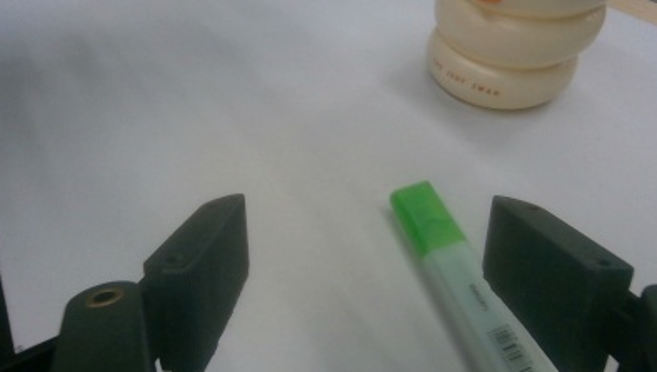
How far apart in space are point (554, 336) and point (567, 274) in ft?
0.048

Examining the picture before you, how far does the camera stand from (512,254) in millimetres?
87

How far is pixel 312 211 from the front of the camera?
0.205m

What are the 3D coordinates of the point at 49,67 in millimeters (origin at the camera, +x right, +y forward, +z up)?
(-230, 301, 98)

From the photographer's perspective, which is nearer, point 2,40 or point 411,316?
point 411,316

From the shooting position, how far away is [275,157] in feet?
0.759

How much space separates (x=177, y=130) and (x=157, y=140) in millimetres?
15

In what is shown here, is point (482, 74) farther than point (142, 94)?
No

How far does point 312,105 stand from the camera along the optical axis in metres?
0.262

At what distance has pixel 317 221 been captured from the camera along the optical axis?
7.92 inches

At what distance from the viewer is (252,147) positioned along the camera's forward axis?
0.780ft

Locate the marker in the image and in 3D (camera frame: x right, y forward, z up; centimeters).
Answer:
(466,281), at (6.1, 16.0, -4.2)

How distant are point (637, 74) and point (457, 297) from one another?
0.828 feet

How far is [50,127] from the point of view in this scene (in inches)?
10.13

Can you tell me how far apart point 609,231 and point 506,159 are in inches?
2.60

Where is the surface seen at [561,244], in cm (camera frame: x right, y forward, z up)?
(4.8, 7.3, -1.2)

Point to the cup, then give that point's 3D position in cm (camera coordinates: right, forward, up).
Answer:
(516,49), at (11.0, 21.0, 8.0)

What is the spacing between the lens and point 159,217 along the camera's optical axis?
0.676ft

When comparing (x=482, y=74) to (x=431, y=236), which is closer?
(x=431, y=236)
